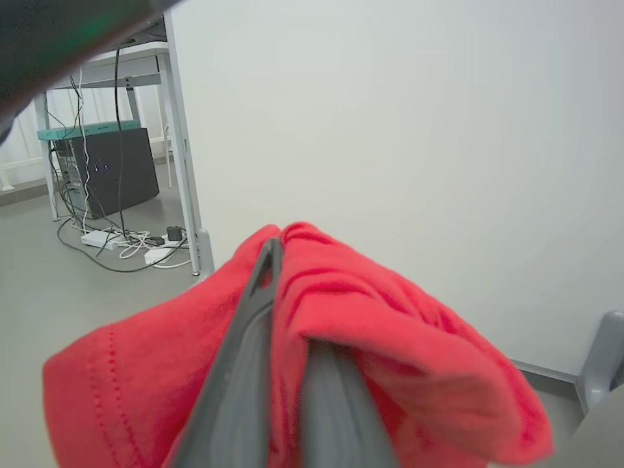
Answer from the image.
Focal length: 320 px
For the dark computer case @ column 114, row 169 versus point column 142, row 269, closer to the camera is point column 142, row 269.
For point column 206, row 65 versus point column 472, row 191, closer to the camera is point column 472, row 191.
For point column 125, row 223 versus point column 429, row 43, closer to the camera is point column 429, row 43.
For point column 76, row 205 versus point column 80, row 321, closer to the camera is point column 80, row 321.
